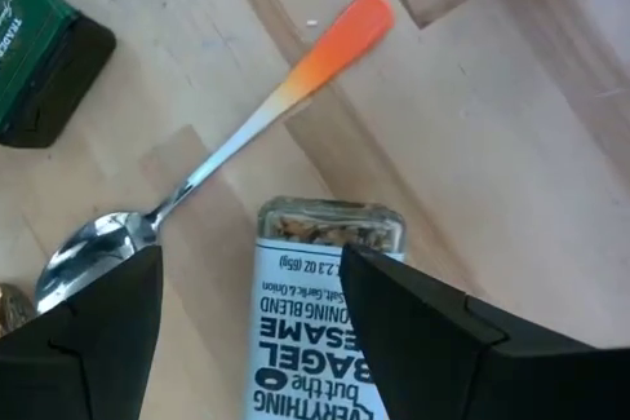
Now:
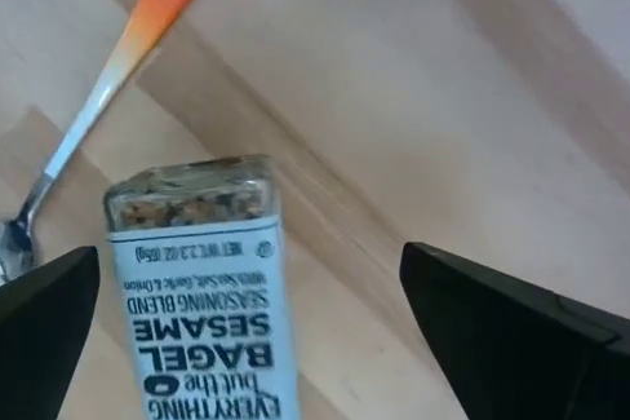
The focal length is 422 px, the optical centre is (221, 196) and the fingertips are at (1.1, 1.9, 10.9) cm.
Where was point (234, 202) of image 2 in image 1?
[371, 236]
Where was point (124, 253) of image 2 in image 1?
[269, 258]
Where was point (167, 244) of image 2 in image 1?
[308, 258]
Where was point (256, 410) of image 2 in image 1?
out of view
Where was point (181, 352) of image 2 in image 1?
[296, 353]
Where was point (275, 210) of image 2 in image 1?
[402, 249]
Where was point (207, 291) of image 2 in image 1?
[333, 305]
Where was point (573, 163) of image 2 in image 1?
out of view
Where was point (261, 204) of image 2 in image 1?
[392, 243]
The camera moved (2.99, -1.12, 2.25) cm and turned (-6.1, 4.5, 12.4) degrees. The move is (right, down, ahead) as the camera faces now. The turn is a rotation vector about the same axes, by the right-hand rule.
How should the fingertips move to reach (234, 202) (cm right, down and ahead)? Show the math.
Same point in image 1: (371, 236)
Lens distortion: small
Corrected for the turn = (371, 236) rotated by (6.1, -4.5, -12.4) degrees = (335, 162)
Shift in x = 335 − 234 = 101 px
Pixels from centre = 335 − 221 = 114 px
Depth = (focal length × move right − pixels from centre × move ahead) ÷ shift = (422 × 2.99 − 114 × 2.25) ÷ 101 = (1261.78 − 256.5) ÷ 101 = 1005.28 ÷ 101 = 10.0 cm
Right of the camera = (x − centre x) × depth ÷ focal length = (234 − 221) × 10.0 ÷ 422 = 0.3 cm
Down from the camera = (y − centre y) × depth ÷ focal length = (202 − 196) × 10.0 ÷ 422 = 0.1 cm
Offset = (right, down, depth) − fingertips = (0.3, 0.1, 10.0) − (1.1, 1.9, 10.9) = (-0.8, -1.8, -0.9) cm
Between the fingers? no
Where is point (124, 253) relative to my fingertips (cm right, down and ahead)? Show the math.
Same point in image 1: (269, 258)
Lens distortion: small
Corrected for the turn = (269, 258) rotated by (6.1, -4.5, -12.4) degrees = (243, 205)
Shift in x = 243 − 124 = 119 px
Pixels from centre = 243 − 221 = 22 px
Depth = (focal length × move right − pixels from centre × move ahead) ÷ shift = (422 × 2.99 − 22 × 2.25) ÷ 119 = (1261.78 − 49.5) ÷ 119 = 1212.28 ÷ 119 = 10.2 cm
Right of the camera = (x − centre x) × depth ÷ focal length = (124 − 221) × 10.2 ÷ 422 = -2.3 cm
Down from the camera = (y − centre y) × depth ÷ focal length = (253 − 196) × 10.2 ÷ 422 = 1.4 cm
Offset = (right, down, depth) − fingertips = (-2.3, 1.4, 10.2) − (1.1, 1.9, 10.9) = (-3.4, -0.5, -0.7) cm
Between the fingers? maybe
